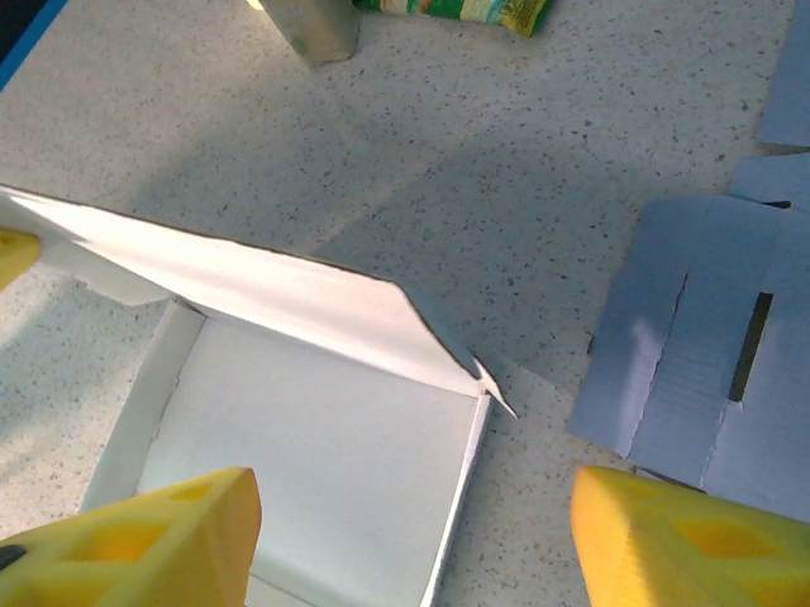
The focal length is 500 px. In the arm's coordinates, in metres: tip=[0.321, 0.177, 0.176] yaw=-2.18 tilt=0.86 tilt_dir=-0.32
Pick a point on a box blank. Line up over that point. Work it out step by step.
Box blank: pixel (709, 367)
Spot straight below the gripper: (521, 489)
Error right in the image: about 0.088 m
Error up in the image: about 0.049 m
Image right, in the arm's axes = (cos(yaw), sin(yaw)) = (cos(-2.18), sin(-2.18)) = (-0.572, -0.820)
Image up, in the arm's axes = (-sin(yaw), cos(yaw)) = (0.820, -0.572)
Move = error right * image right + error up * image up = 0.088 * (-0.572, -0.820) + 0.049 * (0.820, -0.572) = (-0.010, -0.100) m
Target = tip + move = (0.321, 0.177) + (-0.010, -0.100) = (0.311, 0.077) m
Distance to move = sqrt((-0.010)^2 + (-0.100)^2) = 0.100 m
Lined up before the move (within 0.02 m)? 0.100 >= 0.02, so no
